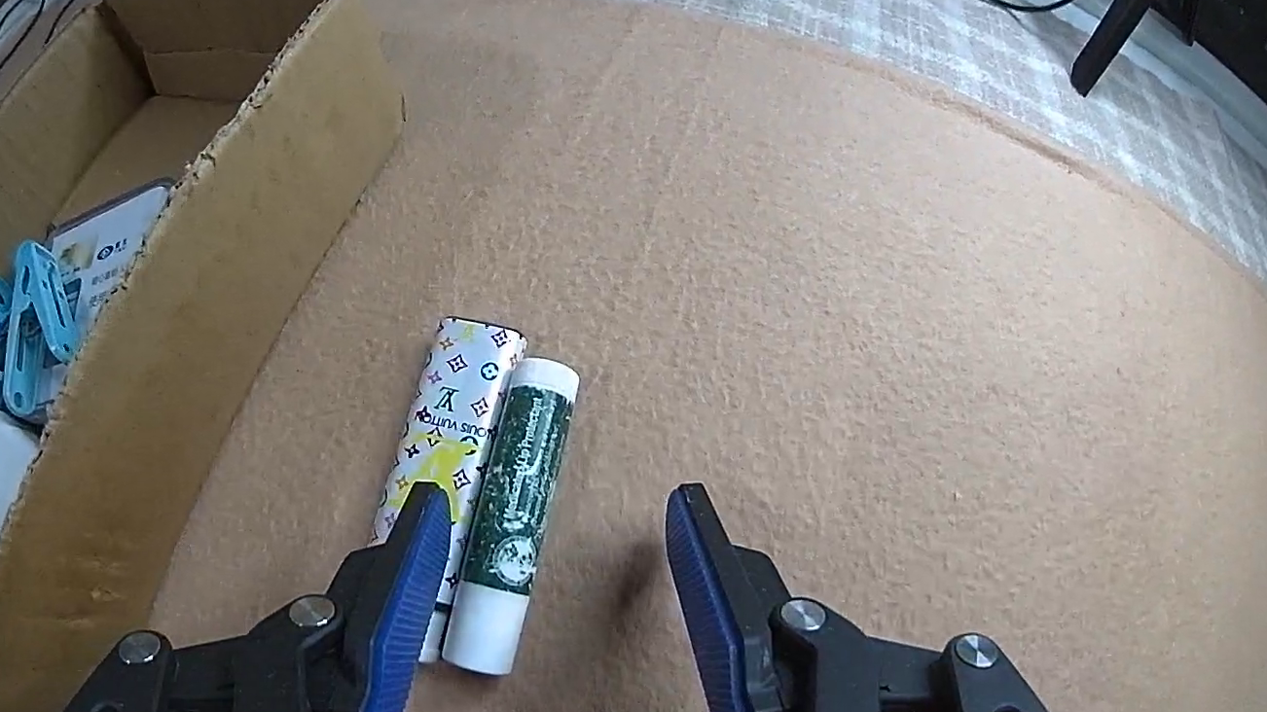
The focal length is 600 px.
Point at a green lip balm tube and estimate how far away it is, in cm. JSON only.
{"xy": [485, 627], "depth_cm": 11.2}
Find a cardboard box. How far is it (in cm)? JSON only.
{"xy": [182, 74], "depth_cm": 20.3}
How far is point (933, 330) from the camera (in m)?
0.14
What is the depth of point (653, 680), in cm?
11.6
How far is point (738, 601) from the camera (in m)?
0.08
